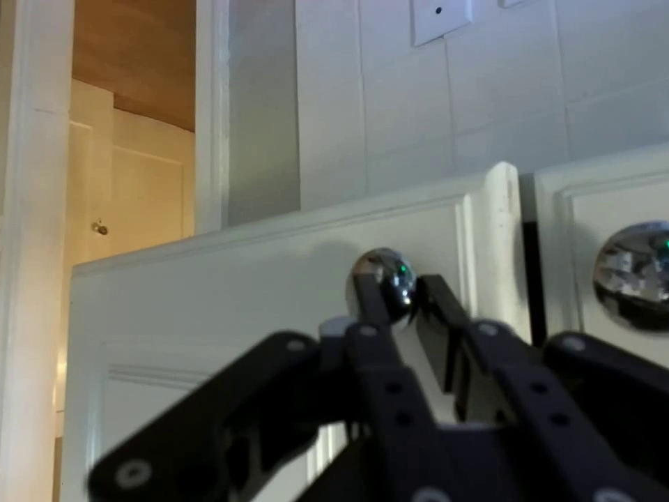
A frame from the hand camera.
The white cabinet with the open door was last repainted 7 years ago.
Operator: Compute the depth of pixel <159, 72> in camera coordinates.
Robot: about 106.4in
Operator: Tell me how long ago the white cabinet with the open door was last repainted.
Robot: It was last repainted 7 years ago.
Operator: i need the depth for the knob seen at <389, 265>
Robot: about 7.0in
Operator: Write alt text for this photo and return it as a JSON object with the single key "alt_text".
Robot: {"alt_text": "A black robotic gripper grasping a shiny round knob on a white cabinet door, with a warmly lit doorway in the background."}
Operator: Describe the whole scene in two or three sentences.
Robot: A black gripper is closing around a shiny metal knob on a white cabinet door that stands partly open. Pale tiles cover the wall above the cabinets, and a second shiny knob is visible on the right. On the left, a doorway leads to a warmly lit area with a cream-coloured door.
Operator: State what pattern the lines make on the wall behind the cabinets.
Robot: A grid of tiles
